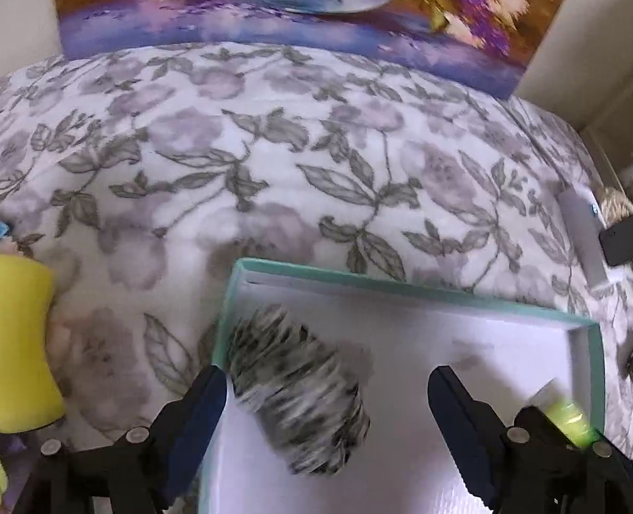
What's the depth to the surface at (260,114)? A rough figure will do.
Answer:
Its depth is about 0.25m.
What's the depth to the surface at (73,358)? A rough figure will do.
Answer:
Its depth is about 0.15m.
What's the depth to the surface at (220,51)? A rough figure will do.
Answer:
Its depth is about 0.29m.
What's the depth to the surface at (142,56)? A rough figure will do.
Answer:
Its depth is about 0.27m.
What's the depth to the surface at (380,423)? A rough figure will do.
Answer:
Its depth is about 0.17m.
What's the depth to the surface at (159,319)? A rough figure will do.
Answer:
Its depth is about 0.17m.
